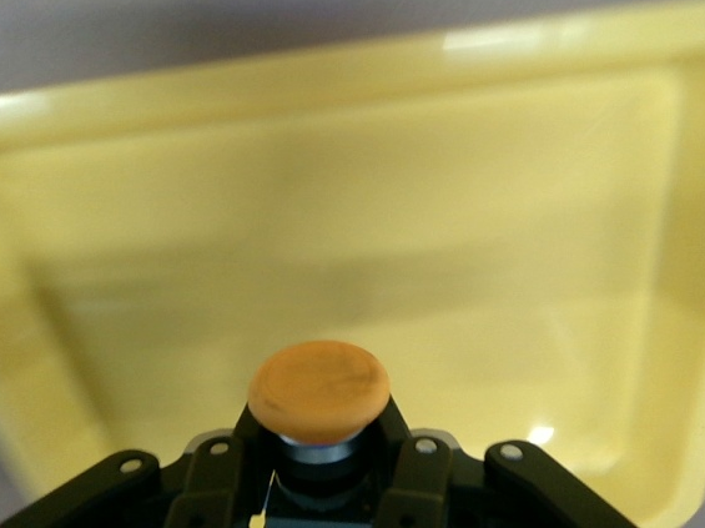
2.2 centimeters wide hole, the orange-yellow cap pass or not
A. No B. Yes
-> A.
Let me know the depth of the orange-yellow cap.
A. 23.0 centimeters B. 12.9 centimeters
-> B.
